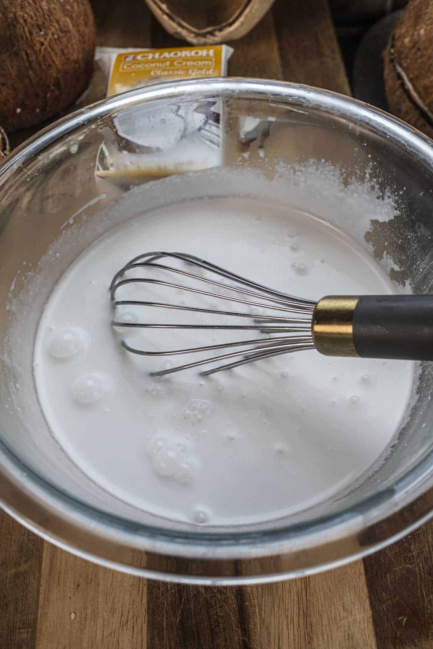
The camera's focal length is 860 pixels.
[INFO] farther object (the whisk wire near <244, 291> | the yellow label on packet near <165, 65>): the yellow label on packet
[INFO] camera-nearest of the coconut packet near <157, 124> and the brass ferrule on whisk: the brass ferrule on whisk
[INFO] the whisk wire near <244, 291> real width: 58 mm
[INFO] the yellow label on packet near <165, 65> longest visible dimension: 86 mm
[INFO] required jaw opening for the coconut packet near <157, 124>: 90 mm
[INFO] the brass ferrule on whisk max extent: 28 mm
